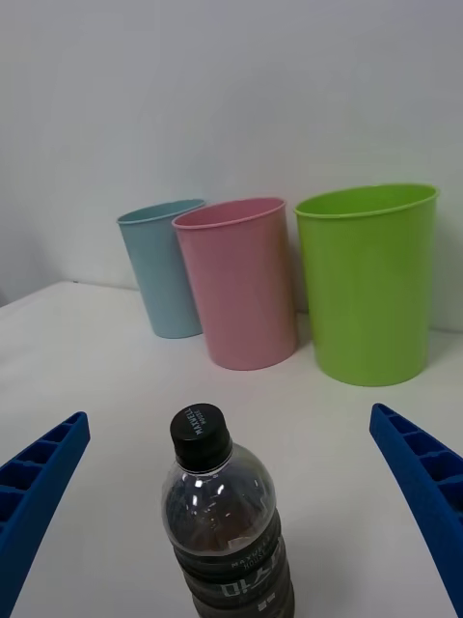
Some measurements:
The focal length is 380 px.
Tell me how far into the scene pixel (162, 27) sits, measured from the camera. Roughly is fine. 61 cm
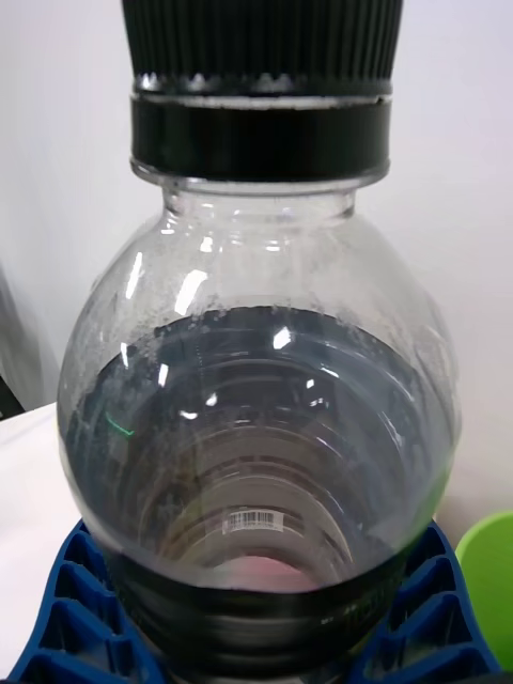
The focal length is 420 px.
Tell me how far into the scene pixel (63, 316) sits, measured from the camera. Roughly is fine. 113 cm
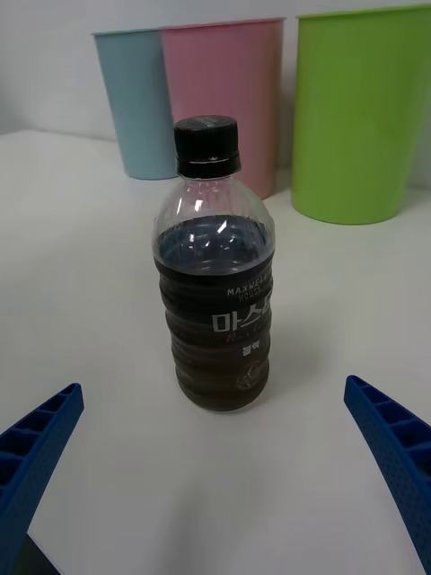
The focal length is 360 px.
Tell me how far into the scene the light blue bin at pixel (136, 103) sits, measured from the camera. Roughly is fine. 56 cm
